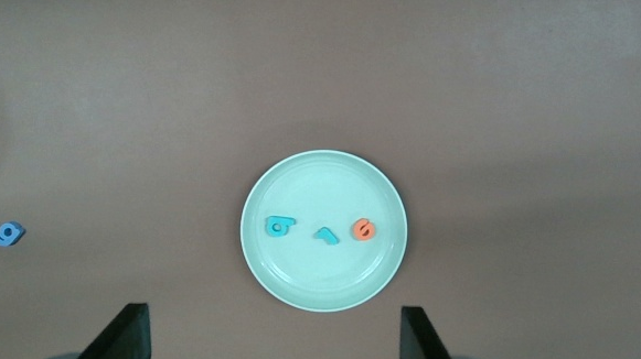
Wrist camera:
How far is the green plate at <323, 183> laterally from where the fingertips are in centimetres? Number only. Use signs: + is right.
3.5
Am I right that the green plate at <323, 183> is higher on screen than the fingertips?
yes
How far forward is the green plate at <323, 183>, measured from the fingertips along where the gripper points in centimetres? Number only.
36.4
